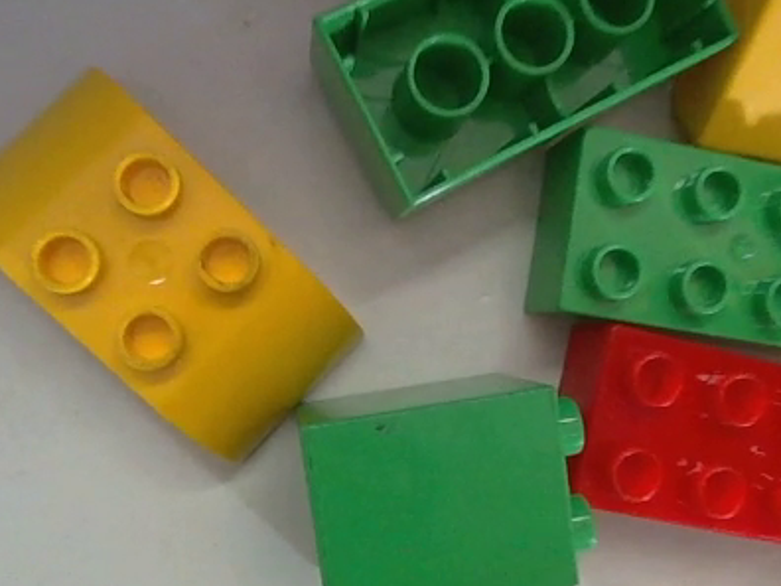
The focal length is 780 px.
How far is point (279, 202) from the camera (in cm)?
13.8
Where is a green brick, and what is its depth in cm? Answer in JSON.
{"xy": [452, 72], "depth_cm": 12.5}
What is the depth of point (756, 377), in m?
0.13
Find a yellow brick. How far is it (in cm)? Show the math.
Location: (97, 212)
Endpoints: (18, 137), (294, 404)
Apparent span = sqrt((294 - 18)**2 + (404 - 137)**2) = 384 px
Physical span ~ 6.0 cm
Depth = focal length * physical span / apparent span = 780 * 6.0 / 384 = 12.2 cm
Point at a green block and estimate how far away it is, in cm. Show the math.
Location: (444, 508)
Endpoints: (315, 521), (566, 482)
Apparent span = sqrt((566 - 315)**2 + (521 - 482)**2) = 254 px
Physical span ~ 3.8 cm
Depth = focal length * physical span / apparent span = 780 * 3.8 / 254 = 11.7 cm
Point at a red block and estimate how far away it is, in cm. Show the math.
Location: (707, 437)
Endpoints: (714, 529), (751, 357)
Apparent span = sqrt((751 - 714)**2 + (529 - 357)**2) = 176 px
Physical span ~ 3.0 cm
Depth = focal length * physical span / apparent span = 780 * 3.0 / 176 = 13.3 cm
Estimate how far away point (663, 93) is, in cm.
14.9
